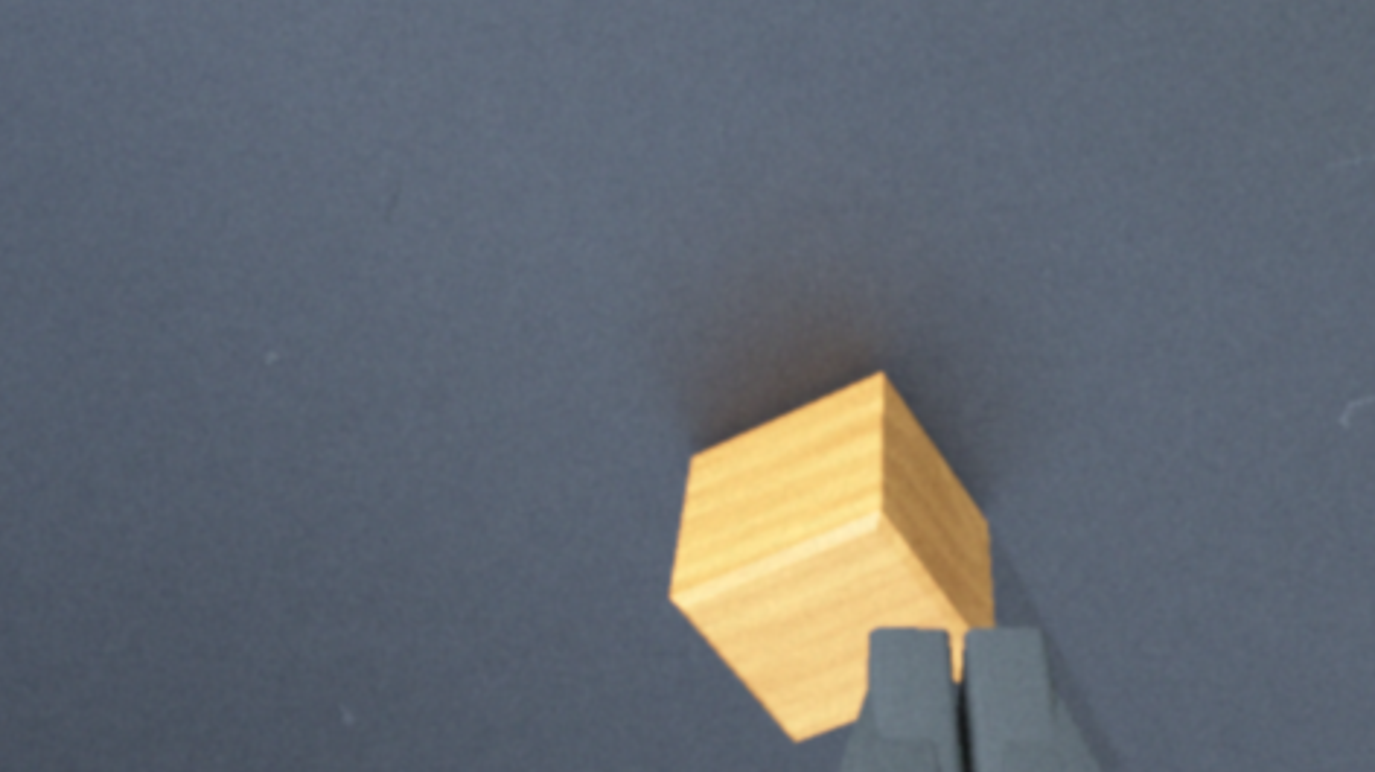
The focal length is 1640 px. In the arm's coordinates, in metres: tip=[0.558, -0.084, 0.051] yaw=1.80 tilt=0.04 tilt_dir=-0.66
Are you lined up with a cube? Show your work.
Cube: at (828, 552)
Going straight down, the gripper lands at: (928, 30)
Offset right in the image: about -0.011 m
Offset up in the image: about -0.060 m
Image right, in the arm's axes = (cos(yaw), sin(yaw)) = (cos(1.80), sin(1.80)) = (-0.227, 0.974)
Image up, in the arm's axes = (-sin(yaw), cos(yaw)) = (-0.974, -0.227)
Move = offset right * image right + offset up * image up = -0.011 * (-0.227, 0.974) + (-0.060) * (-0.974, -0.227) = (0.061, 0.003) m
New position = tip + move = (0.558, -0.084) + (0.061, 0.003) = (0.619, -0.081) m
Distance to move = sqrt(0.061^2 + 0.003^2) = 0.061 m
Lined up (within 0.02 m)? 0.061 >= 0.02, so no
